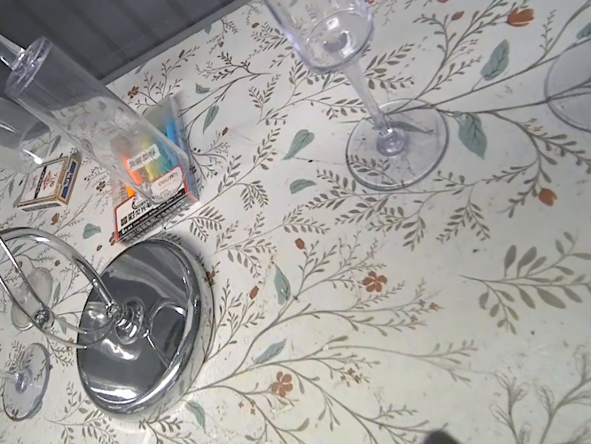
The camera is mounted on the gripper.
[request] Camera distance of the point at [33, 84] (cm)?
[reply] 27.6 centimeters
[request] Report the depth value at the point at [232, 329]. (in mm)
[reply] 386 millimeters
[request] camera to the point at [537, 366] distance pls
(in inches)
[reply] 11.8 inches
